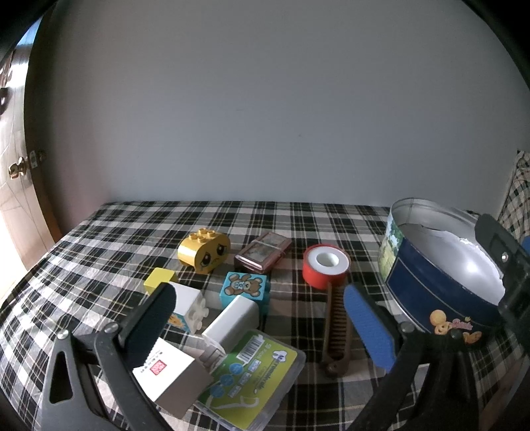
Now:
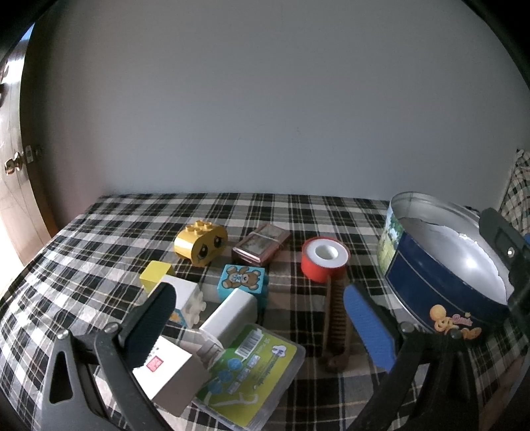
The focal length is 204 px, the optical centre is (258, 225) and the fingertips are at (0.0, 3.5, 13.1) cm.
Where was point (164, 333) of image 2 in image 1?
[167, 338]
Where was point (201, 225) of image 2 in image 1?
[204, 233]
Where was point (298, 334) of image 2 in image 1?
[299, 340]
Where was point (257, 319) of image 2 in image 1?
[258, 325]
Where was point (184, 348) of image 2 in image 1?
[187, 353]
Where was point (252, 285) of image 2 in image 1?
[254, 292]
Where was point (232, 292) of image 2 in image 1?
[234, 298]
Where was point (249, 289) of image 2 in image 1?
[251, 296]
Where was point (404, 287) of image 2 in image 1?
[405, 293]
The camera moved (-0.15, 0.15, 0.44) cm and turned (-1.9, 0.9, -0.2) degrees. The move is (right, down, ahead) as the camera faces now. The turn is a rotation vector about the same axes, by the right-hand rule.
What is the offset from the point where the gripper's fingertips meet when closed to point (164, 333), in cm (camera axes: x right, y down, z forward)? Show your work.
In image 1: (167, 338)
Lens distortion: too large to triangulate
Estimated depth ≈ 15.3 cm
Right of the camera ≈ -8.7 cm
Down from the camera ≈ 9.9 cm
Offset = (right, down, depth) − fingertips = (-8.7, 9.9, 15.3) − (0.0, 3.5, 13.1) = (-8.7, 6.4, 2.2) cm
Between the fingers? no
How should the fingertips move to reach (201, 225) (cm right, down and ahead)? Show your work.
In image 1: (204, 233)
Lens distortion: small
Without the rotation = (204, 233) rotated by (1.9, -0.9, 0.2) degrees = (201, 226)
Disparity in y = 226 − 225 = 1 px, too small to triangulate
Estimated depth ≈ 23.8 cm
Right of the camera ≈ -6.9 cm
Down from the camera ≈ 0.0 cm
Offset = (right, down, depth) − fingertips = (-6.9, 0.0, 23.8) − (0.0, 3.5, 13.1) = (-6.9, -3.5, 10.7) cm
Between the fingers? no
